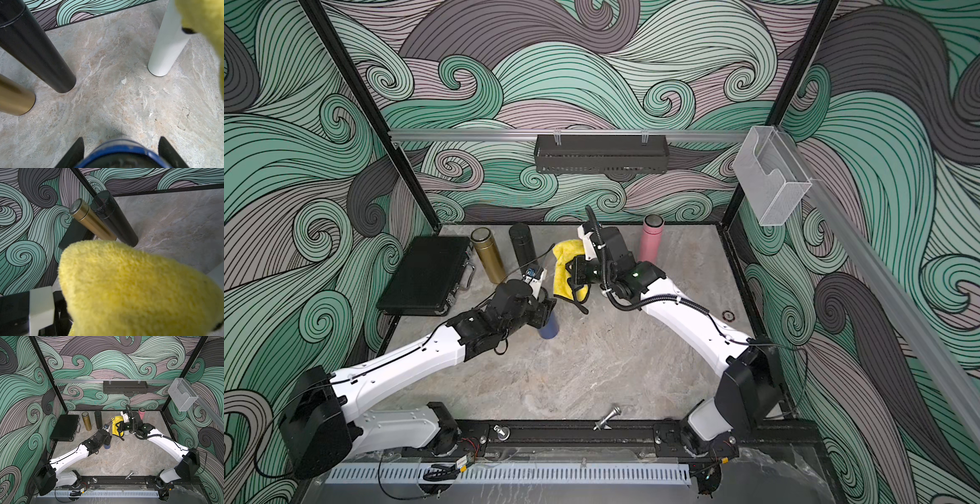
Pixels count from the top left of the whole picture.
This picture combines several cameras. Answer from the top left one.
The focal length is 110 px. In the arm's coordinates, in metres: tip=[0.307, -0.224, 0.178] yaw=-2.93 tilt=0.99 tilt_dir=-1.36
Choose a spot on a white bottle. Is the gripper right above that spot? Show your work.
White bottle: at (167, 49)
Where the gripper would land: (121, 141)
Offset right in the image ≈ 0.102 m
Offset up in the image ≈ 0.170 m
Image right, in the arm's axes = (cos(yaw), sin(yaw)) = (cos(-2.93), sin(-2.93)) = (-0.978, -0.210)
Image up, in the arm's axes = (-sin(yaw), cos(yaw)) = (0.210, -0.978)
Move = offset right × image right + offset up × image up = 0.102 × (-0.978, -0.210) + 0.170 × (0.210, -0.978) = (-0.064, -0.188) m
Target = tip + move = (0.307, -0.224) + (-0.064, -0.188) = (0.243, -0.412) m
Length of the move = √((-0.064)² + (-0.188)²) = 0.199 m
Lined up (within 0.02 m)? 0.199 ≥ 0.02, so no
